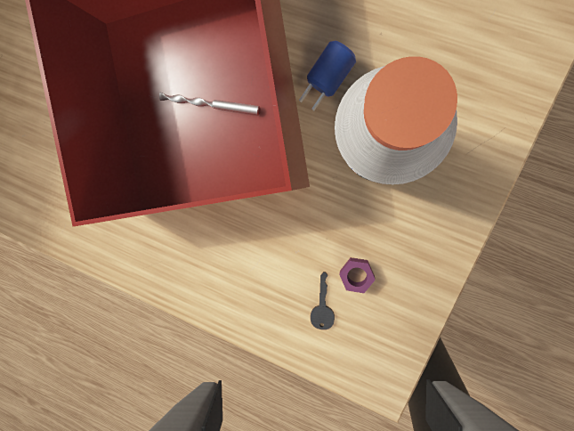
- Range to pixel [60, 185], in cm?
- I'd say 36.3 centimeters.
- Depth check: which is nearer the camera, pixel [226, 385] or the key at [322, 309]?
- The key at [322, 309] is nearer the lens.
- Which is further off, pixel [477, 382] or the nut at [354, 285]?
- Farther: pixel [477, 382]
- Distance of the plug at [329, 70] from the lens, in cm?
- Looks like 27.6 centimeters.
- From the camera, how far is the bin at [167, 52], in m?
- Close to 0.323 meters.
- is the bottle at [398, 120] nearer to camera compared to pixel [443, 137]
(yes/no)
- Yes
